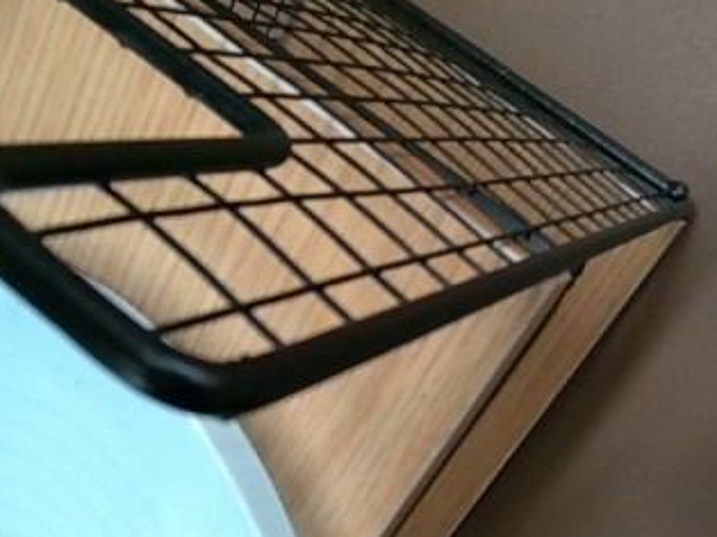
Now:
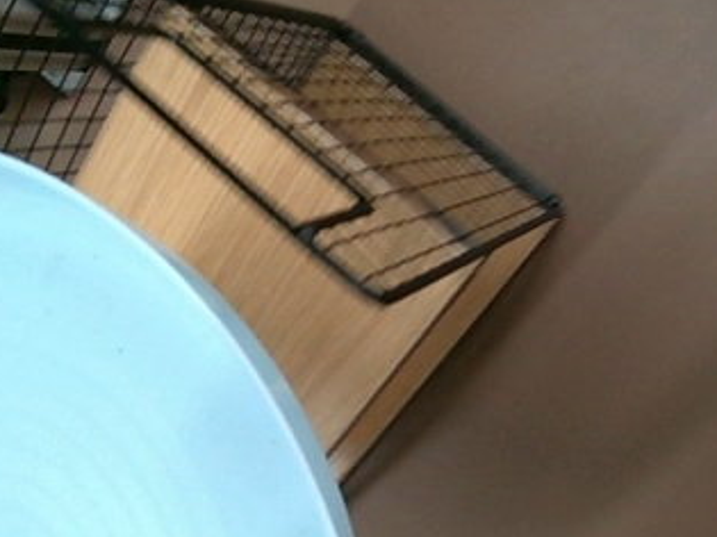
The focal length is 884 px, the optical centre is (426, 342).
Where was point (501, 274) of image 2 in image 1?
[606, 306]
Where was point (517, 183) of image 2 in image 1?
[615, 164]
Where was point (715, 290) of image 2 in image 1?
out of view
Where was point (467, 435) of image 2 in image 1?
out of view
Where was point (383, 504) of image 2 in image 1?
out of view
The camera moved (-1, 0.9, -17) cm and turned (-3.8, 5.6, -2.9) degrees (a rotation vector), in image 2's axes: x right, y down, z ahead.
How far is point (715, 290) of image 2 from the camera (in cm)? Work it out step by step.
Match in image 1: out of view, so can't triangulate
Estimated depth ≈ 44.6 cm
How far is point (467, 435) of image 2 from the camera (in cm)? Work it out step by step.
Match in image 1: out of view, so can't triangulate
Estimated depth ≈ 51.4 cm
